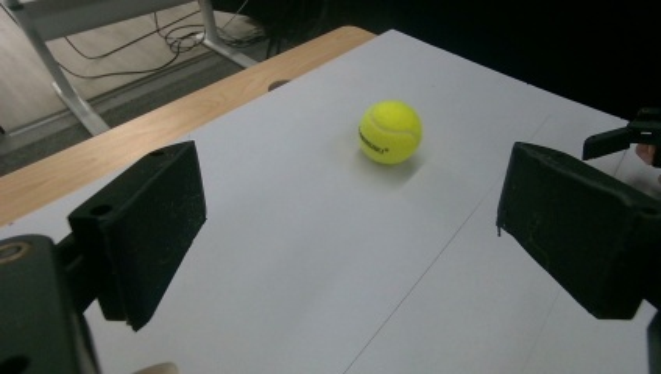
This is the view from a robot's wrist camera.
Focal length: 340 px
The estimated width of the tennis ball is 2.4 inches.
